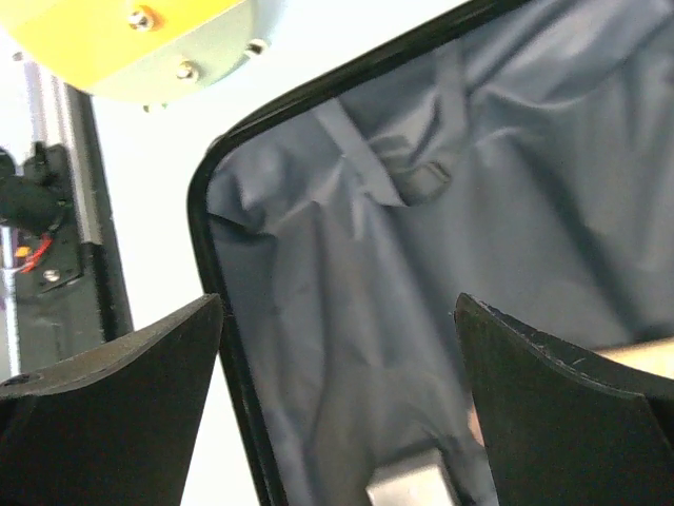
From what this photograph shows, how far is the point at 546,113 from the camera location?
0.39 m

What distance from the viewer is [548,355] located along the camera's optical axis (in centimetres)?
8.8

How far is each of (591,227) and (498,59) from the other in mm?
170

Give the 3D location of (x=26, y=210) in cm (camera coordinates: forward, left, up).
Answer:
(47.6, 36.4, 4.8)

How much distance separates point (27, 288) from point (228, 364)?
1.232ft

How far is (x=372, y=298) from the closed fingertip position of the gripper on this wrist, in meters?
0.24

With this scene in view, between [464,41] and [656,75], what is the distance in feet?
0.52

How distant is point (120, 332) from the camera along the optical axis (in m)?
0.48

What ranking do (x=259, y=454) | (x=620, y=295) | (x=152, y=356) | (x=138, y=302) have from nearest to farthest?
(x=152, y=356) → (x=259, y=454) → (x=620, y=295) → (x=138, y=302)

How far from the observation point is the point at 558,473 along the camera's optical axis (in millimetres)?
80

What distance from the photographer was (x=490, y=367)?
11.6 cm

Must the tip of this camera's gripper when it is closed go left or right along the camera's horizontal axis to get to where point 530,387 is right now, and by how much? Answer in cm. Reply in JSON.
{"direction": "right", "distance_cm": 4.4}

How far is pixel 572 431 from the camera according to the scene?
7.4 centimetres

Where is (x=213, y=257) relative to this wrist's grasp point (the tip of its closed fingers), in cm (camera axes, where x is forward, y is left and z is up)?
(18.3, 10.1, 1.2)

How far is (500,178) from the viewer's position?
38.2 cm

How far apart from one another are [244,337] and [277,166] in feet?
0.54

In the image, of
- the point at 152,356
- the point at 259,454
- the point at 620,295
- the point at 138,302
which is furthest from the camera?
the point at 138,302

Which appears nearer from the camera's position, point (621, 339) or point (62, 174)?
point (621, 339)

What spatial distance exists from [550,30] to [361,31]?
217 mm

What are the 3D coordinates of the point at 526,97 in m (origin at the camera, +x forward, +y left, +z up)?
(0.388, -0.177, 0.146)

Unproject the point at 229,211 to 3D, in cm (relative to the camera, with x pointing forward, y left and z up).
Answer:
(37.7, 10.1, 3.7)

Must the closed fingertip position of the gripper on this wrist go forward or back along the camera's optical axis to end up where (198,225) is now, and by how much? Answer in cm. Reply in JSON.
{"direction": "forward", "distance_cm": 18.7}

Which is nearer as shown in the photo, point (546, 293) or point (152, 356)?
point (152, 356)

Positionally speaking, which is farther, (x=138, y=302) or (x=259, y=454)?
(x=138, y=302)

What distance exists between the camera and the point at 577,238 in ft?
1.19

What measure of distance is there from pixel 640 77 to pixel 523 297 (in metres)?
0.21

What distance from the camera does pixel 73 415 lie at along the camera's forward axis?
0.07m
